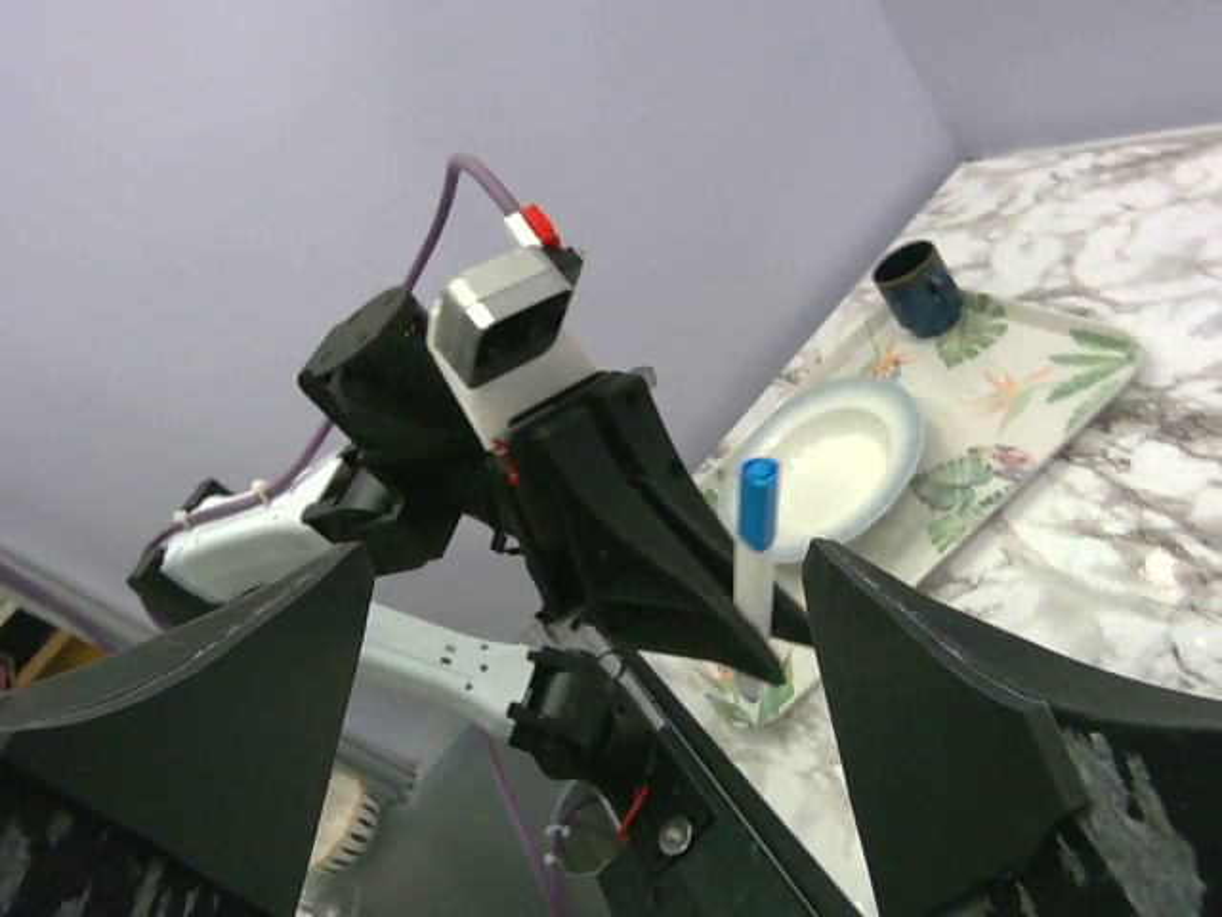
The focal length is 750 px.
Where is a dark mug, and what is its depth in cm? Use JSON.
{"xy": [913, 281], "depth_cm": 70.3}
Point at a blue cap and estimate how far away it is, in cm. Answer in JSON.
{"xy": [760, 472], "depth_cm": 21.5}
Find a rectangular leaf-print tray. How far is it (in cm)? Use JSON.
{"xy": [1012, 383], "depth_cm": 64.3}
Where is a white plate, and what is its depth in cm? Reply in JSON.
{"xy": [846, 440], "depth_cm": 71.2}
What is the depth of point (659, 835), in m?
0.594
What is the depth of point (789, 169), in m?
0.874
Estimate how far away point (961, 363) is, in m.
0.699
